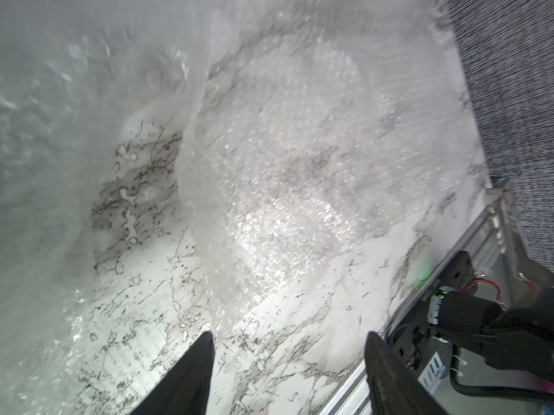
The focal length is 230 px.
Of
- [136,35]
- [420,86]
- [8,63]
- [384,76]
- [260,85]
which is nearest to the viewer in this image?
[8,63]

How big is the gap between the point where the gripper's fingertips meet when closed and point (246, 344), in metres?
0.123

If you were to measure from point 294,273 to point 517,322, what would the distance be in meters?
0.219

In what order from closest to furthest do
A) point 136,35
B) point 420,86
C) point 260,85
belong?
1. point 136,35
2. point 260,85
3. point 420,86

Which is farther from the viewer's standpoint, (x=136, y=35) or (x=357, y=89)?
(x=357, y=89)

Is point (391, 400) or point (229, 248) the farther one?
point (229, 248)

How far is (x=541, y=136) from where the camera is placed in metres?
0.367

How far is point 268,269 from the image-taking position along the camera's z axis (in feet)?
0.678

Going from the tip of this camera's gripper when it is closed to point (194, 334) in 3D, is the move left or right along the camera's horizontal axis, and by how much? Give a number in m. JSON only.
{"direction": "left", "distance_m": 0.067}

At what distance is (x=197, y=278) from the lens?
0.182m

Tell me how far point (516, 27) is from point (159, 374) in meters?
0.597

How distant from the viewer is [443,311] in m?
0.276

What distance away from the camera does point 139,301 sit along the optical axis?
16.5cm

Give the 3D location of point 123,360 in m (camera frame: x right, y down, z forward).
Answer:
(-0.105, 0.098, 0.161)

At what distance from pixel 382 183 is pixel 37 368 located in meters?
0.319

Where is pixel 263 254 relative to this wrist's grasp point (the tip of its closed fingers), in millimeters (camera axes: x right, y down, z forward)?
(-14, -12, 110)

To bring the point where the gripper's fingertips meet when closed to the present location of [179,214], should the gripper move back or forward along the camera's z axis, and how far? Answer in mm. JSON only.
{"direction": "forward", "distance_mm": 82}

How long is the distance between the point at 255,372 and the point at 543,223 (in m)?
0.554

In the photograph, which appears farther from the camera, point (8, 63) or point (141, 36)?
point (141, 36)

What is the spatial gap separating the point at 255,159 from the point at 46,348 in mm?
179

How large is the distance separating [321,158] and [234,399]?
0.708 feet

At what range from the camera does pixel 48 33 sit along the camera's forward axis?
5.69 inches

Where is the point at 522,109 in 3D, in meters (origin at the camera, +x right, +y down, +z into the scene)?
(0.404, -0.151, 0.369)

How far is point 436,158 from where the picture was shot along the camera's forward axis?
12.46 inches

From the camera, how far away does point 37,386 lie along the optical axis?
14.2 centimetres

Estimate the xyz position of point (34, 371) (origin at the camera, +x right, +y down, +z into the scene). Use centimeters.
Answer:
(-14.4, 9.2, 14.2)

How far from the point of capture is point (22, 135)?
0.140 m
